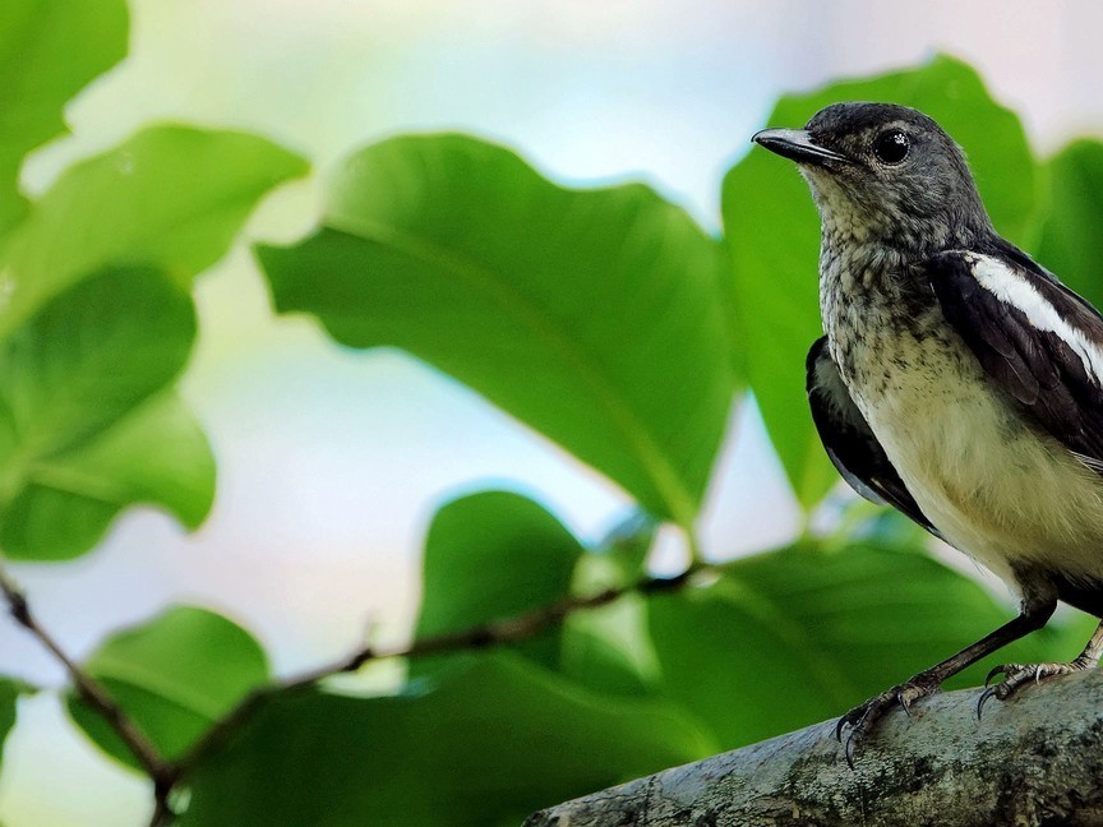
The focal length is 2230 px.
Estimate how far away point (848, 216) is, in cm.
49.6
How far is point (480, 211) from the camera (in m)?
0.498
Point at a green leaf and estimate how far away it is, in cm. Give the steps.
Pixel: (531, 301)
Edges: (330, 199), (725, 406)
Apparent span = √((725 - 330)² + (406 - 199)²) = 446 px
Physical span ≈ 10.2 cm
Distance = focal length × physical span / apparent span = 2230 × 10.2 / 446 = 51.0 cm
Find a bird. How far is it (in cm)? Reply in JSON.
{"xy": [1010, 419], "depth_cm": 46.0}
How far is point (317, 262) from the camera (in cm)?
49.7
